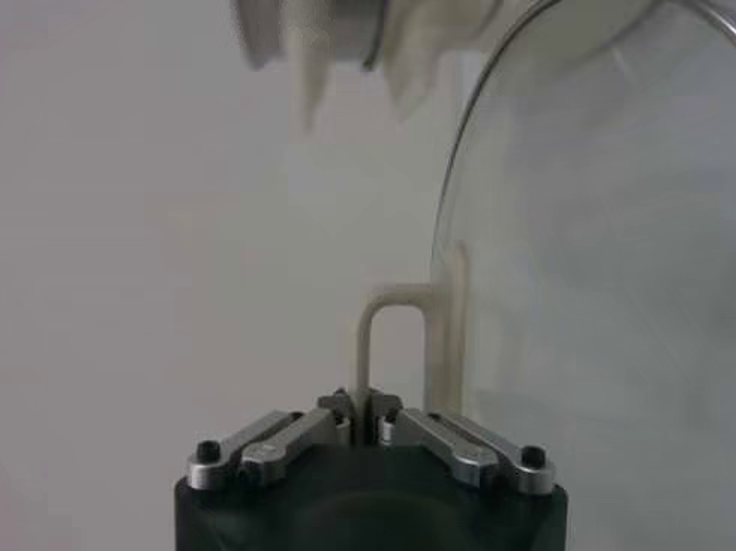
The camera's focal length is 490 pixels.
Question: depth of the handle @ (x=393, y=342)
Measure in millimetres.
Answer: about 621 mm

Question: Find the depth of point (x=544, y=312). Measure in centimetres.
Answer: about 40.3 cm

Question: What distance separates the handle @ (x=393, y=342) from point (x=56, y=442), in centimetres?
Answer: about 45.3 cm

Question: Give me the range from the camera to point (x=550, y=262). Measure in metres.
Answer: about 0.391 m

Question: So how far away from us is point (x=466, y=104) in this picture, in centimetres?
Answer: about 56.9 cm

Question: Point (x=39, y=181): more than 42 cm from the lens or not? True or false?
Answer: true

